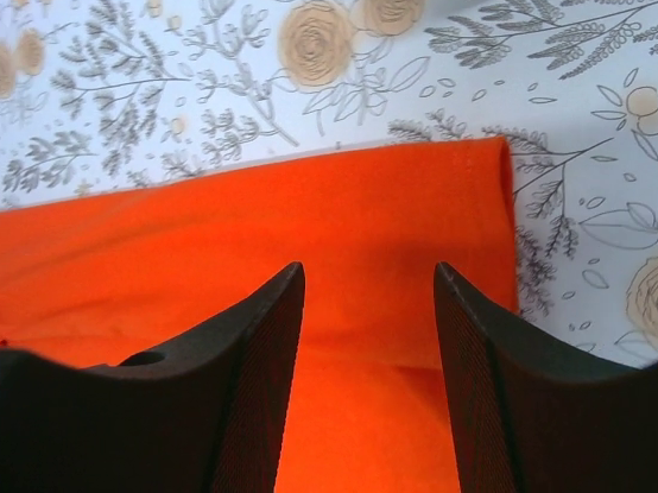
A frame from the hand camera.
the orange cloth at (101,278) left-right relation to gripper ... Left
